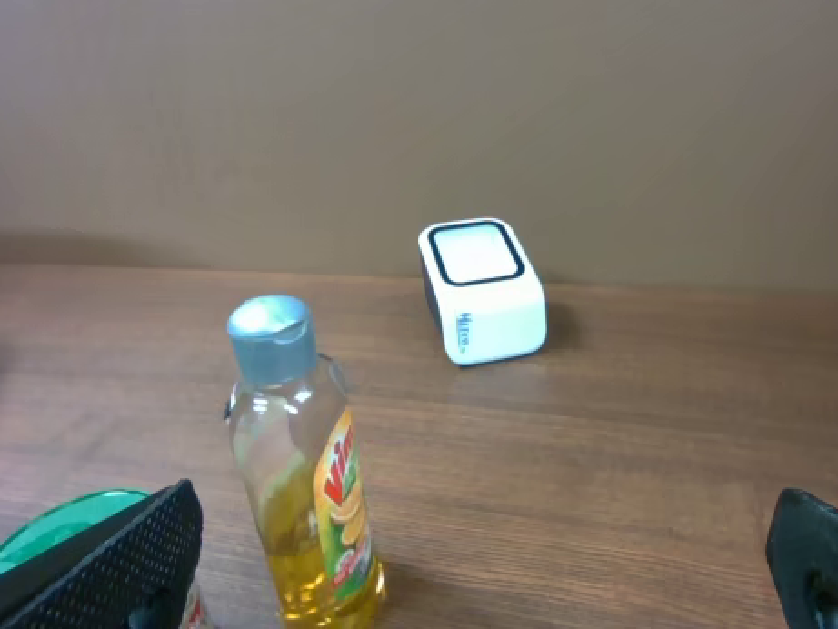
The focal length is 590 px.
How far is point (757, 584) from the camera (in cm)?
29.4
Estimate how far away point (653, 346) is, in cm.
50.9
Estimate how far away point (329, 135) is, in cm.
61.3
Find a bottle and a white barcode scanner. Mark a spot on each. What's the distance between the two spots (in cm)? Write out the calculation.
Bottle: pixel (291, 419), depth: about 22.6 cm
White barcode scanner: pixel (484, 289), depth: about 48.3 cm
Offset in the image plane: about 9.1 cm
Depth offset = 48.3 - 22.6 = 25.7 cm
Distance = sqrt(offset in the image plane^2 + depth offset^2) = sqrt(9.1^2 + 25.7^2) = 27.3 cm
